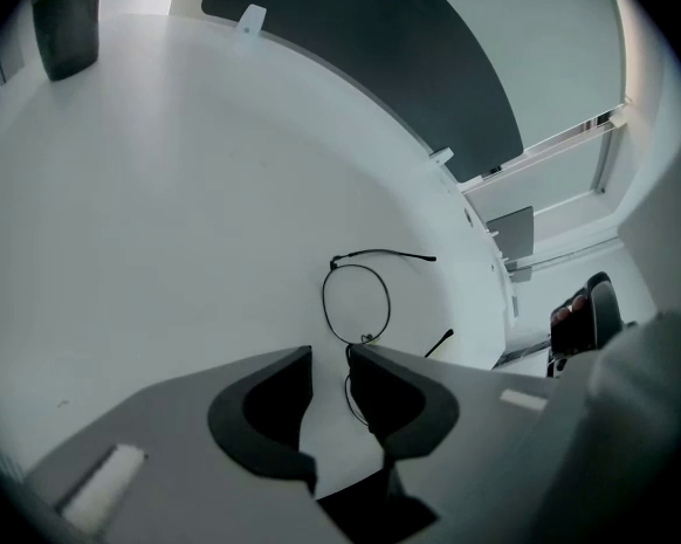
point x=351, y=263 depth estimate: 15 cm
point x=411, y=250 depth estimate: 21 cm
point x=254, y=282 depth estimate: 10 cm
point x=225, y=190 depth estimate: 10 cm
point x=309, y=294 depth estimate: 12 cm
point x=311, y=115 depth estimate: 16 cm
